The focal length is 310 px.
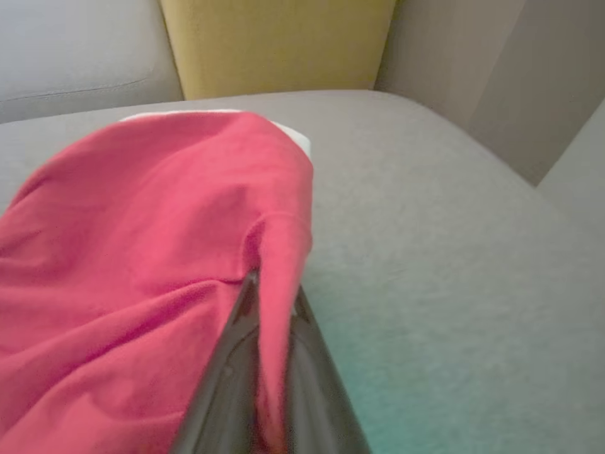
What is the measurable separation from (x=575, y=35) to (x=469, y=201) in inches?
12.07

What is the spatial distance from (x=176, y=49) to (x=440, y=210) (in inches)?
16.32

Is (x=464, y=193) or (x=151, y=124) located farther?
(x=464, y=193)

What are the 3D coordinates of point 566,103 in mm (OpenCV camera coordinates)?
(371, -173, 477)

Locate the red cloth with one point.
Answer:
(128, 270)

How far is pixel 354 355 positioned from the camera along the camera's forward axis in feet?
0.50

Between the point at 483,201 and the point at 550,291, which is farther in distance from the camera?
the point at 483,201

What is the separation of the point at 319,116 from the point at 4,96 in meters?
0.43

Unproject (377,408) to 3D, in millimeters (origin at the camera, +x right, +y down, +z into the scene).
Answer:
(34, 82, 137)

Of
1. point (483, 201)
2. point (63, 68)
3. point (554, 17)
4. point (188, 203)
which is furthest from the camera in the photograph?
point (63, 68)

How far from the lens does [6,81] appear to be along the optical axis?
0.40 metres

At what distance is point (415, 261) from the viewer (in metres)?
0.20

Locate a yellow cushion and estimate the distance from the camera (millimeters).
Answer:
(274,45), 427 millimeters

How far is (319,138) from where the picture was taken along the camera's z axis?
298mm

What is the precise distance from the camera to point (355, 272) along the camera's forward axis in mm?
188

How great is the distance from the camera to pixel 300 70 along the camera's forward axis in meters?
0.46

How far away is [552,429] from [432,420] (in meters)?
0.06

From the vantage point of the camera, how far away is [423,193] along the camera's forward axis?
256 mm

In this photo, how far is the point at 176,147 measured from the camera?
121 mm
